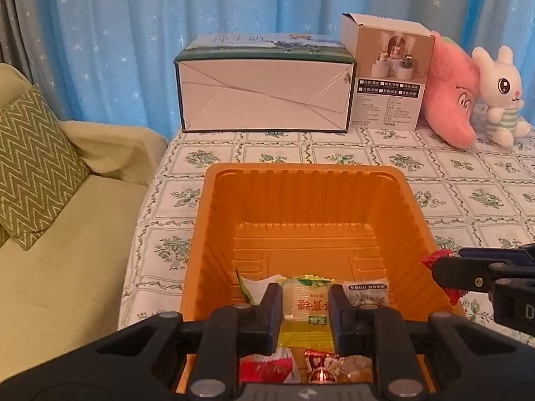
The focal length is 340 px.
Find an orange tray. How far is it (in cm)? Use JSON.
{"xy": [337, 222], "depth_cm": 38.9}
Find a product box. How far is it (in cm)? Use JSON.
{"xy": [236, 81], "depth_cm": 47.6}
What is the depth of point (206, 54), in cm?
45.5
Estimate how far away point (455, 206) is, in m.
0.427
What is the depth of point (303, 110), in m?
0.518
